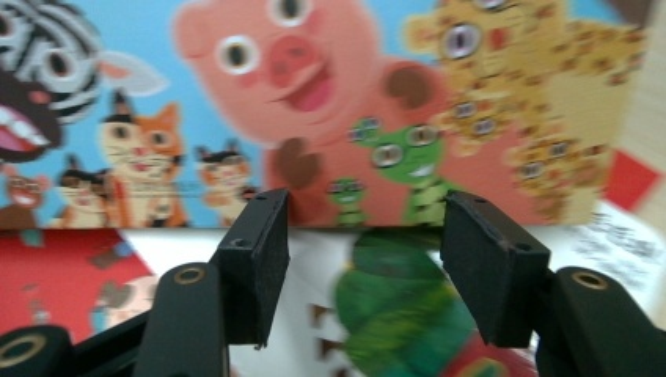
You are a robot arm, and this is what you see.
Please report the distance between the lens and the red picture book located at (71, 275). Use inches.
4.7 in
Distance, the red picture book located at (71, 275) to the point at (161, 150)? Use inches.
2.8 in
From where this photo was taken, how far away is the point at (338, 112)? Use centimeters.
8.6 cm
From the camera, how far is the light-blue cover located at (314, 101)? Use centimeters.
8.5 cm
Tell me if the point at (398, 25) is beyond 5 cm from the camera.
Yes
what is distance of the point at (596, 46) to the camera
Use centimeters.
9.4 cm
